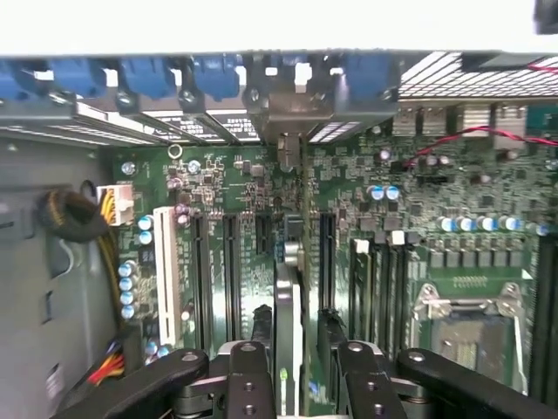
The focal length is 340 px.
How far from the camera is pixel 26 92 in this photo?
100 millimetres

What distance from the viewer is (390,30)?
6.5 cm

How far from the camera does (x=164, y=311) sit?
0.213 metres

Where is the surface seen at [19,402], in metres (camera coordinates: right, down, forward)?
(-0.112, 0.082, 0.148)

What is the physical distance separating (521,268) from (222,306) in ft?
0.651

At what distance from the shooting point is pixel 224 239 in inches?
8.67

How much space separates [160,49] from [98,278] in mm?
186

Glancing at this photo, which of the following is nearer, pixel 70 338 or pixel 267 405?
pixel 267 405

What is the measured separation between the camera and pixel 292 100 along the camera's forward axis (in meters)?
0.107

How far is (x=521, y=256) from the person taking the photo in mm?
223

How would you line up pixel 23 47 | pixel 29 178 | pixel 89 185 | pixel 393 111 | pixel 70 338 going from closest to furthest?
pixel 23 47 < pixel 393 111 < pixel 29 178 < pixel 70 338 < pixel 89 185

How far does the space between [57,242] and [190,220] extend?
7.1 centimetres

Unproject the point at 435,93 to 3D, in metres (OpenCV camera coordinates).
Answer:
(0.079, -0.060, 0.171)

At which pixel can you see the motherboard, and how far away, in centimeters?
[418,227], 22.1 centimeters

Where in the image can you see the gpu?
[288,322]

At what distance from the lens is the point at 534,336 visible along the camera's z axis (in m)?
0.228

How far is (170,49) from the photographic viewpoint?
6.6 cm

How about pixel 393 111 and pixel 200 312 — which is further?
pixel 200 312

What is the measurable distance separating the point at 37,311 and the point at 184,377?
113 mm
